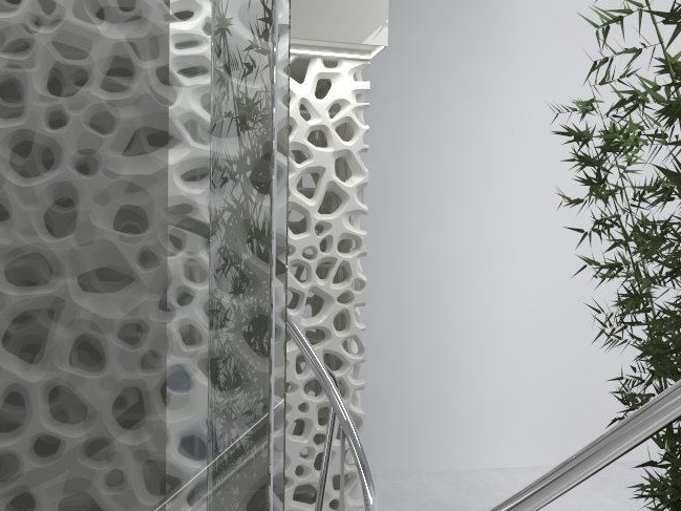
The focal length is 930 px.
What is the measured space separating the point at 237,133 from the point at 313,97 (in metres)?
4.87

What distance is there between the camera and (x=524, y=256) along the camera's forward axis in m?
8.47

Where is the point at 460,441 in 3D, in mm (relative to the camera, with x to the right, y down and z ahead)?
(1084, 1685, 8324)

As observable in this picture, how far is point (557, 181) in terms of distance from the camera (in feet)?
28.0

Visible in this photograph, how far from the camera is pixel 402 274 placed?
821cm

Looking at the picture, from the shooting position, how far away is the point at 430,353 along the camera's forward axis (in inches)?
325

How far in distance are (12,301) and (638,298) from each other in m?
3.62

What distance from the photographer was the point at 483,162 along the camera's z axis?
8382 millimetres

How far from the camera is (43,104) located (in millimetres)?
933

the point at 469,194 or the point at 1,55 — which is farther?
the point at 469,194

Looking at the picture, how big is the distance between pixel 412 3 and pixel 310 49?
9.36 feet

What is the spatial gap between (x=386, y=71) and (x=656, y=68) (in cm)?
268

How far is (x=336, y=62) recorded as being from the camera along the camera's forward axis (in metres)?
5.90

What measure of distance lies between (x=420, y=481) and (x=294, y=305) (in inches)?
83.5

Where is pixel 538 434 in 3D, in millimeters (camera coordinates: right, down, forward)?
(1845, 1671, 8495)

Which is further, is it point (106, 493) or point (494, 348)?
point (494, 348)

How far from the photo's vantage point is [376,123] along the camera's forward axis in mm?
8171

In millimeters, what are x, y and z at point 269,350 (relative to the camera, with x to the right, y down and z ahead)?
(-74, 100, 978)

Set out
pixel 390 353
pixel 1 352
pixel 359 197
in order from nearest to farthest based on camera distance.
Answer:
pixel 1 352, pixel 359 197, pixel 390 353

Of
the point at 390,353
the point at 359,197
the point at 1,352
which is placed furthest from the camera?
the point at 390,353

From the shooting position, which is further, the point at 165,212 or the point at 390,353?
the point at 390,353

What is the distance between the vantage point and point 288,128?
984mm

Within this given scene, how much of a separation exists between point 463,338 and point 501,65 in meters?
2.50
